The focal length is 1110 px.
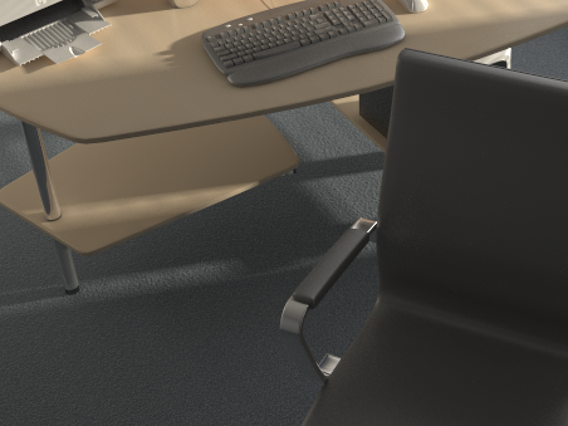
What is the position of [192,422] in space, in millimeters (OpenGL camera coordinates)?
(-226, -520, -2789)

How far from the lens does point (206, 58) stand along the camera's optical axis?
2683 millimetres

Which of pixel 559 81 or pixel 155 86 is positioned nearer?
pixel 559 81

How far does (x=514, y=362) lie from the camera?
2.23m

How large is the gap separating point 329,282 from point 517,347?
466 millimetres

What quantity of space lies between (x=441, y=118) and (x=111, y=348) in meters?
1.29

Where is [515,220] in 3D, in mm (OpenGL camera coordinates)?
(438, -14, -2096)

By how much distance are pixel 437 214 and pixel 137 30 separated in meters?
1.03

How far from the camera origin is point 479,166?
209cm

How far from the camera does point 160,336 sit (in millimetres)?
3011

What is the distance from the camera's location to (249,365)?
9.56 feet

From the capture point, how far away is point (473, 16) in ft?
9.04

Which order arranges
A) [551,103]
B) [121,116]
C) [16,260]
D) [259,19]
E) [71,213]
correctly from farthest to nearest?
1. [16,260]
2. [71,213]
3. [259,19]
4. [121,116]
5. [551,103]

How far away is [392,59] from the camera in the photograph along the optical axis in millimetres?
2636

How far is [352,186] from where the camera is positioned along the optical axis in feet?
11.2

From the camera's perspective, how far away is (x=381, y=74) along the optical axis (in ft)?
8.51

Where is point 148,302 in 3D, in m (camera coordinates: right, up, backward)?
(-0.37, -0.25, -3.11)

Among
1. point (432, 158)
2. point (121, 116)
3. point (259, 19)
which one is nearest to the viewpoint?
point (432, 158)

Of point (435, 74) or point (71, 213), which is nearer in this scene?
point (435, 74)

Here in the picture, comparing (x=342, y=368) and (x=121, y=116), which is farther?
(x=121, y=116)

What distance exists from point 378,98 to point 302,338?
145 centimetres

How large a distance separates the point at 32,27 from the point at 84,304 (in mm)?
791

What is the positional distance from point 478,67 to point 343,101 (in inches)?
58.6
